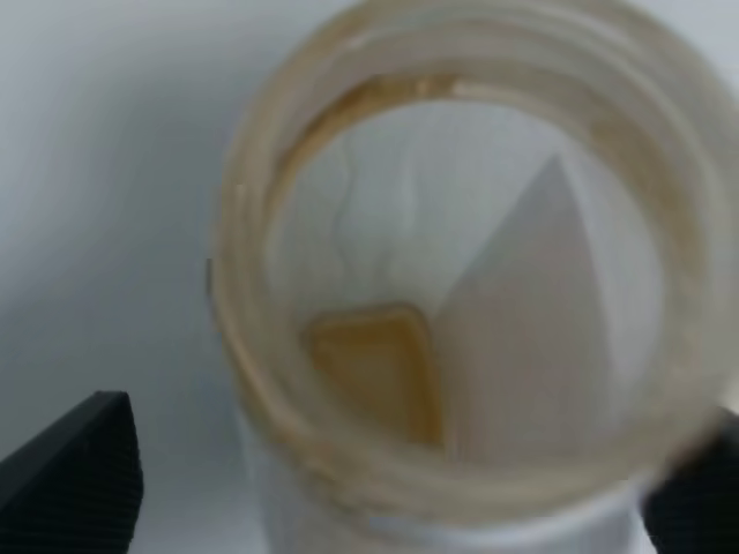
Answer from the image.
Q: Tell me how far into the scene the point at (198, 152) sits, measured from the camera.
1. 203 mm 2. 436 mm 3. 95 mm 4. 44 mm
A: 1
Q: Need the closer of the point at (146, 94) and the point at (237, 476) to the camera.
1. the point at (146, 94) 2. the point at (237, 476)
A: 2
Q: Is the point at (151, 474) less than 300 mm away from where the picture was taken?
1. Yes 2. No
A: 1
Q: Guess how far the point at (13, 306) is from the lens.
1. 186 mm 2. 101 mm
A: 1
Q: How far into the scene is the point at (67, 57), counting from the camera?
1. 65 mm 2. 96 mm 3. 142 mm 4. 209 mm
A: 4
